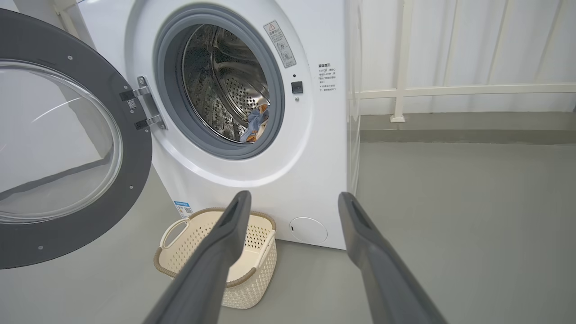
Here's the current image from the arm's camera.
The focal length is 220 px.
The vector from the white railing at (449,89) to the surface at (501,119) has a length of 30.0 cm.
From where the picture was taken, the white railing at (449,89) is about 101.0 cm away.
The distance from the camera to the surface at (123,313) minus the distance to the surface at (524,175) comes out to -23.0 cm.
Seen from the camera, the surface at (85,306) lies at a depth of 56.5 cm.
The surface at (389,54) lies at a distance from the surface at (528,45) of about 56.9 cm.
